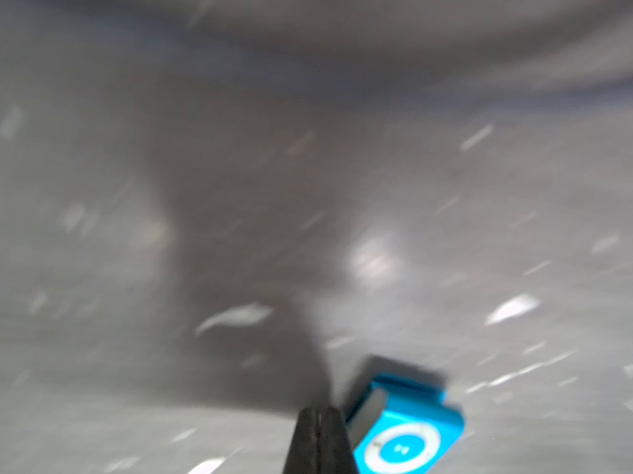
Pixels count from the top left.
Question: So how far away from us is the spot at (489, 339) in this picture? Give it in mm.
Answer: Roughly 94 mm from the viewpoint.

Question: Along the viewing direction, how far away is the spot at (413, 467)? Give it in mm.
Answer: The depth is 104 mm.

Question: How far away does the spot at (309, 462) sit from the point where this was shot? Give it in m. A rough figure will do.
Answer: That's 0.07 m.

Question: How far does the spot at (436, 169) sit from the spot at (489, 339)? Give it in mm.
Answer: Close to 55 mm.

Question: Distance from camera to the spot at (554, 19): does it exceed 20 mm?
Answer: yes

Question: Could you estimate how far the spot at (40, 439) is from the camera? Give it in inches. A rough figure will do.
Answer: I'd estimate 3 in.

